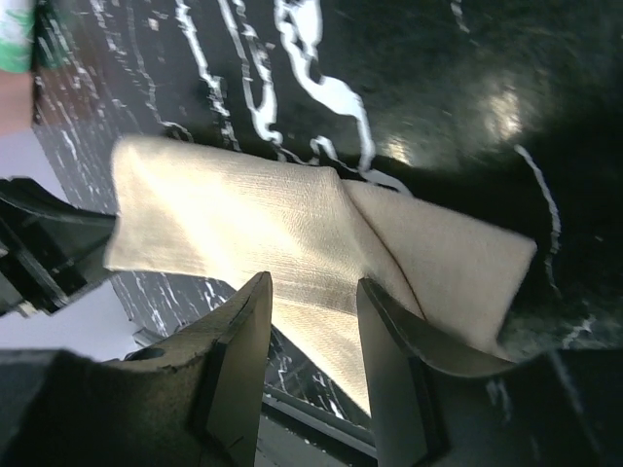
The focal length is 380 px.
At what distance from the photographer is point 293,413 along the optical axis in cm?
30.1

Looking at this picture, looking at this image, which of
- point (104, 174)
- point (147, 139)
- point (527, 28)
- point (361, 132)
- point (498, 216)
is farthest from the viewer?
point (104, 174)

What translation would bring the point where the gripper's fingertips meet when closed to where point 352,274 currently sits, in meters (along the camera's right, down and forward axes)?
(0.016, -0.005, 0.001)

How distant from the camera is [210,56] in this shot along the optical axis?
0.183 meters

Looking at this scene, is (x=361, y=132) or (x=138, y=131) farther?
(x=138, y=131)

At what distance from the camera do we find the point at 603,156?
0.283 feet

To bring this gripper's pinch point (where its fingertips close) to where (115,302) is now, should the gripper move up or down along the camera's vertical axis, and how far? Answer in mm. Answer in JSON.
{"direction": "down", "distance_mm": 112}

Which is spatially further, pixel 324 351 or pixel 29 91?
pixel 29 91

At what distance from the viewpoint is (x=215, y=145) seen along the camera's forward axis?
21.4 centimetres

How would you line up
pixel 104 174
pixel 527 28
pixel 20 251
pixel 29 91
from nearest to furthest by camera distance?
pixel 527 28
pixel 20 251
pixel 104 174
pixel 29 91

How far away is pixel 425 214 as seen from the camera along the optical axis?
12.5 cm

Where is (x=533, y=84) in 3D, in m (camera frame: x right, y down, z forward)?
(0.052, -0.037, 0.090)

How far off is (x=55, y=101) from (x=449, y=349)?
54.0cm

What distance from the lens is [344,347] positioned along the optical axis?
0.568 ft

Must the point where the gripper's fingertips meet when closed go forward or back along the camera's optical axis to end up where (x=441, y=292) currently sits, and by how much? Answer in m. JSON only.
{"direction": "back", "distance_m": 0.021}

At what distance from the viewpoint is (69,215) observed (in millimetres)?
281

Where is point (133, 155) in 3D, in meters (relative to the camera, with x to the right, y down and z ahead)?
(-0.115, -0.052, 0.240)

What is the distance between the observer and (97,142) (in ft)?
1.277

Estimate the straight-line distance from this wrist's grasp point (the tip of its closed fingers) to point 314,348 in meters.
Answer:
0.049

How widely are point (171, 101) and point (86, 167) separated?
0.322 meters

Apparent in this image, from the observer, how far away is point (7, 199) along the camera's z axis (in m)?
0.258

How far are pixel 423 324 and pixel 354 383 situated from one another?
88mm

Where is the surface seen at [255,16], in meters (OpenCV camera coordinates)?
(-0.024, -0.088, 0.150)

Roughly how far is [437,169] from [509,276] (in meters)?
0.038

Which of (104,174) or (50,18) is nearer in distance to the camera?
(50,18)

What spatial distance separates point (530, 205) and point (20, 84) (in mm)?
607

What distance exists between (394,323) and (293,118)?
98 mm
